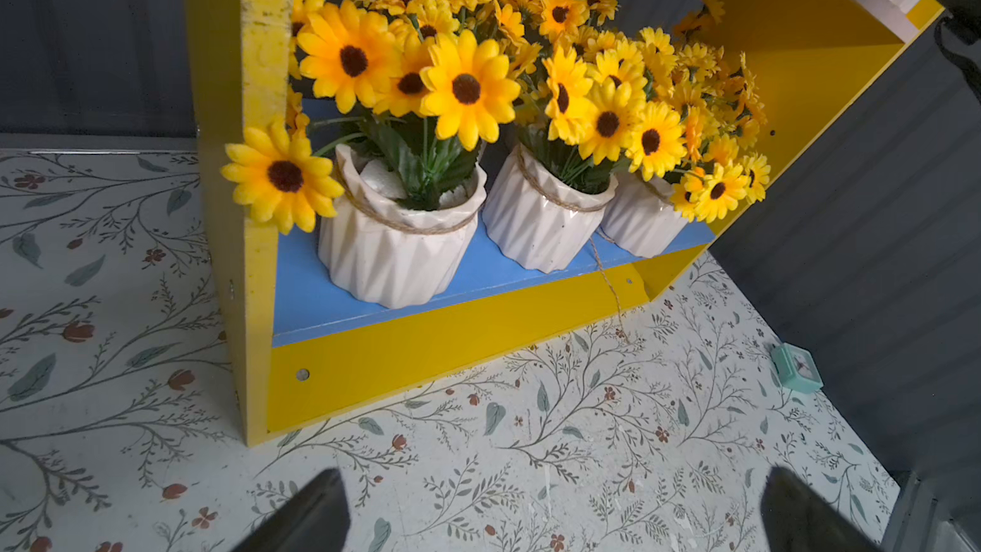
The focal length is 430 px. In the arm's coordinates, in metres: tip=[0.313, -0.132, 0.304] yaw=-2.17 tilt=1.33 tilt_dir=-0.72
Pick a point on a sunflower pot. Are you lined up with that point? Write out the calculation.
Sunflower pot: at (390, 251)
Spot straight below the gripper: below the picture
Offset right in the picture ≈ -0.054 m
Offset up in the picture ≈ 0.135 m
Picture right, in the arm's axes = (cos(yaw), sin(yaw)) = (cos(-2.17), sin(-2.17)) = (-0.564, -0.826)
Picture up, in the arm's axes = (-sin(yaw), cos(yaw)) = (0.826, -0.564)
Move = offset right × picture right + offset up × picture up = -0.054 × (-0.564, -0.826) + 0.135 × (0.826, -0.564) = (0.142, -0.032) m
Target = tip + move = (0.313, -0.132) + (0.142, -0.032) = (0.455, -0.164) m
Distance to move = √(0.142² + (-0.032)²) = 0.146 m
Lined up (within 0.02 m)? 0.146 ≥ 0.02, so no
